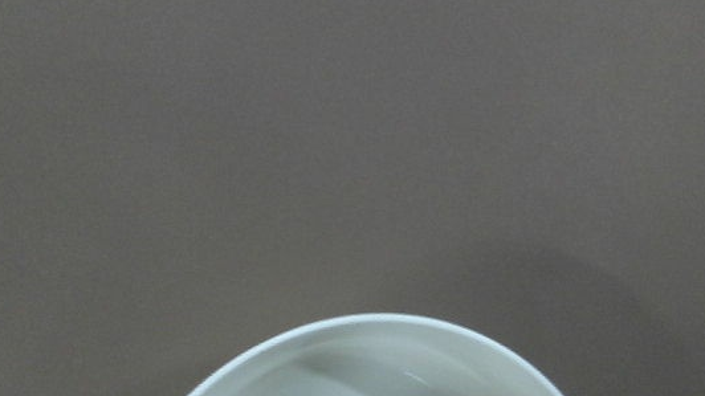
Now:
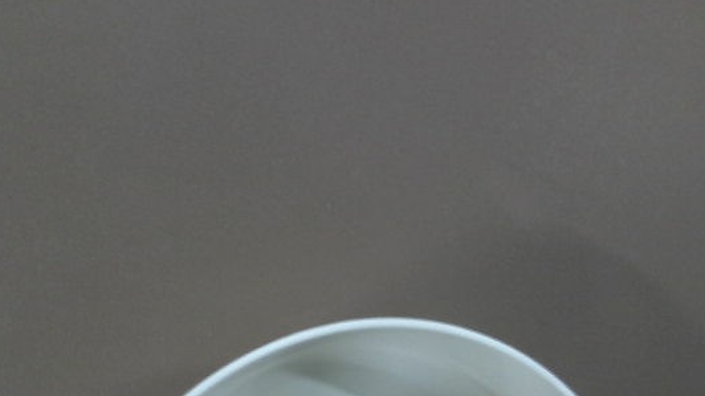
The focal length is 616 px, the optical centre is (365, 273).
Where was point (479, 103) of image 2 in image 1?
[468, 124]
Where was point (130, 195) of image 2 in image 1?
[155, 208]
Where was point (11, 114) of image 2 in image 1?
[49, 137]
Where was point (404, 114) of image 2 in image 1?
[401, 135]
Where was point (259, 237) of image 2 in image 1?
[270, 246]
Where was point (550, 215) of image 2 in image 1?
[534, 225]
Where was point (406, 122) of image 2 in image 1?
[402, 142]
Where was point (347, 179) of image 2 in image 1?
[350, 193]
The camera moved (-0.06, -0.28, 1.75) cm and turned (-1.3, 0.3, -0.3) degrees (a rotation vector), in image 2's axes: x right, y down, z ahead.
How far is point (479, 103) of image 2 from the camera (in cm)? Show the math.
In image 1: (468, 124)
Lens distortion: small
With the camera's turn undone = (468, 124) rotated by (1.3, -0.3, 0.3) degrees = (466, 110)
Shift in x = 466 - 479 = -13 px
Pixels from centre = 466 - 365 = 101 px
Depth = (focal length × move right - pixels from centre × move ahead) / shift = (616 × (-0.06) - 101 × 1.75) / (-13) = (-36.96 - 176.75) / (-13) = -213.71 / (-13) = 16.4 cm
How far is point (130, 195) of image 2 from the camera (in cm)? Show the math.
In image 1: (155, 208)
Lens distortion: small
With the camera's turn undone = (155, 208) rotated by (1.3, -0.3, 0.3) degrees = (151, 193)
Shift in x = 151 - 130 = 21 px
Pixels from centre = 151 - 365 = -214 px
Depth = (focal length × move right - pixels from centre × move ahead) / shift = (616 × (-0.06) - (-214) × 1.75) / 21 = (-36.96 - (-374.5)) / 21 = 337.54 / 21 = 16.1 cm
